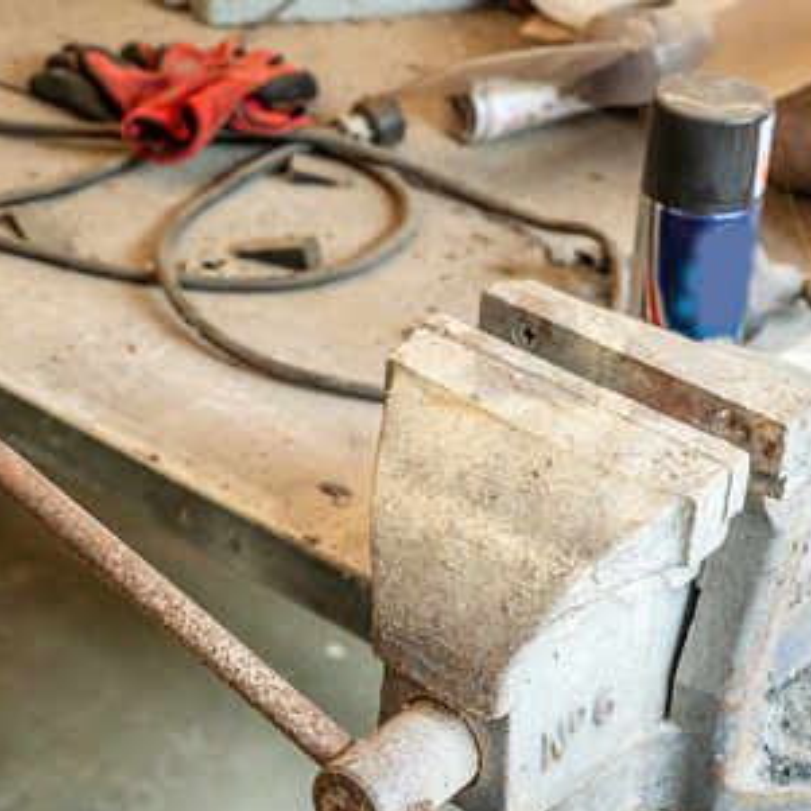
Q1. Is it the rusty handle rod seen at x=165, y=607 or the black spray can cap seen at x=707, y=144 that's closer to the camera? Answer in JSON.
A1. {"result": "rusty handle rod"}

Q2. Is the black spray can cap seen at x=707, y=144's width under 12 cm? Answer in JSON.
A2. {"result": true}

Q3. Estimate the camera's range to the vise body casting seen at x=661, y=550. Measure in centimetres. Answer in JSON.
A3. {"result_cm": 89.5}

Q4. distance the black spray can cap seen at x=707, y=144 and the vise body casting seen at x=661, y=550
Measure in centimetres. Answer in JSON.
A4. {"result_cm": 34.3}

